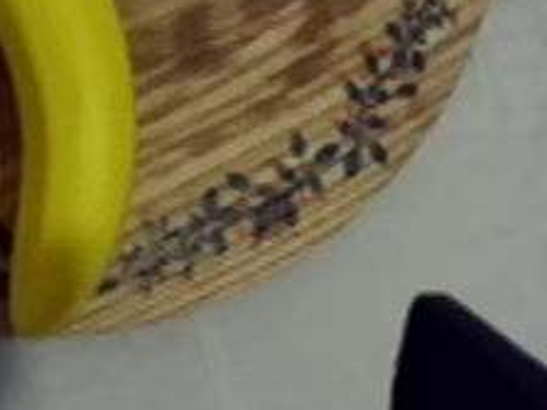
point (150, 293) z distance from camera - 29 centimetres
point (170, 111) z distance from camera - 29 centimetres
point (231, 261) z distance from camera - 30 centimetres
point (150, 72) z distance from camera - 29 centimetres
point (339, 146) z distance from camera - 31 centimetres
